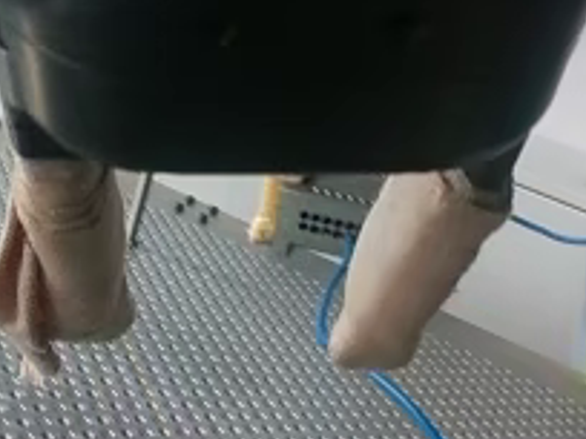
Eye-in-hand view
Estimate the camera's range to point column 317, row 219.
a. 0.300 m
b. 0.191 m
a
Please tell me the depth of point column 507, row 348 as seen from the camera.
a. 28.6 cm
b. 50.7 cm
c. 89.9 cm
c
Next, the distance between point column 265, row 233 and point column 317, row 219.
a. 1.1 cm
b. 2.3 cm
b
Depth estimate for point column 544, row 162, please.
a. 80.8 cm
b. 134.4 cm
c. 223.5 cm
b
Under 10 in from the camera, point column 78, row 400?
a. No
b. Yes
a
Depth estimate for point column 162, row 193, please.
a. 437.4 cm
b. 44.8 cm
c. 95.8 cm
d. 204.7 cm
c
